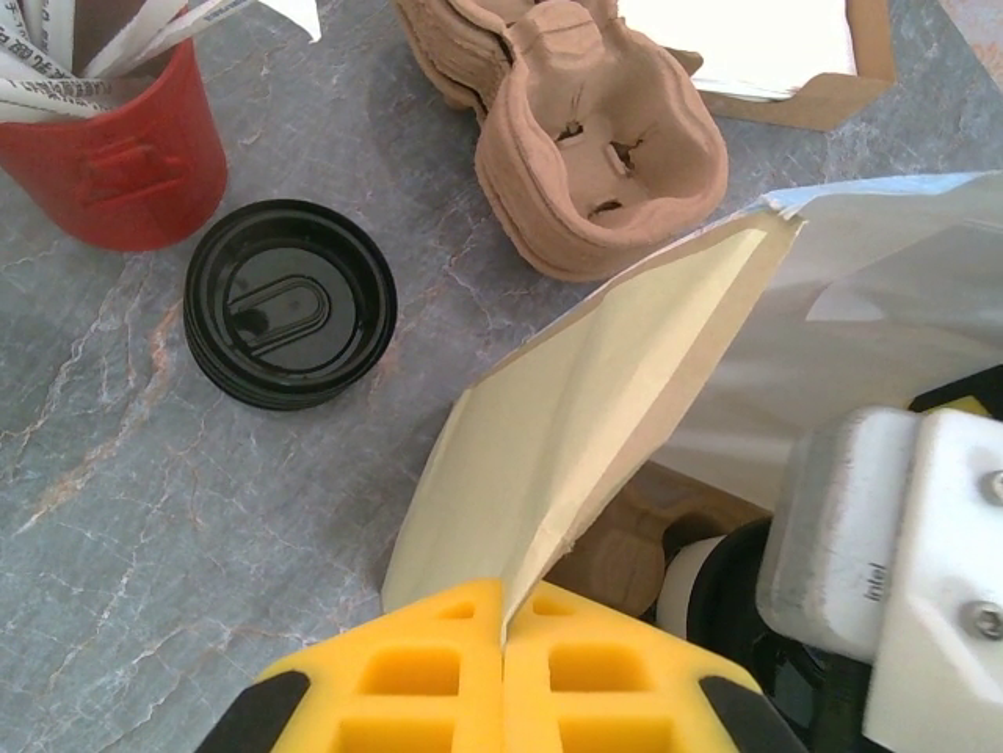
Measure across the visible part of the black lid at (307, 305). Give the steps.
Real size ≈ 9.0 cm
Endpoints: (184, 305), (395, 305)
Size in the image = 395 - 184 = 211 px
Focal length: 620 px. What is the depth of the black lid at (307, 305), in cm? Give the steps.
Distance from the camera = focal length * real size / size in the image = 620 * 9.0 / 211 = 26.4 cm
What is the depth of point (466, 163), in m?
0.37
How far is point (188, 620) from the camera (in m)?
0.29
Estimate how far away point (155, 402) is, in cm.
30.1
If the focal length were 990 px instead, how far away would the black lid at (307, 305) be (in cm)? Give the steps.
Distance from the camera = focal length * real size / size in the image = 990 * 9.0 / 211 = 42.2 cm
